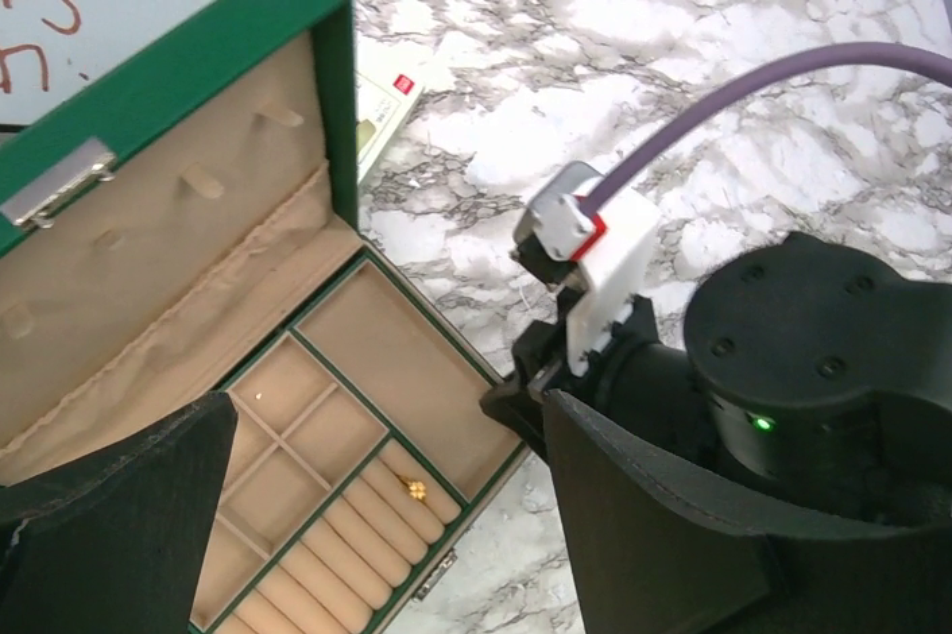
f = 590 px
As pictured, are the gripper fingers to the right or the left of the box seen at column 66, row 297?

Right.

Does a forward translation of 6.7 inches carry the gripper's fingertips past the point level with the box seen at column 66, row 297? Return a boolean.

True

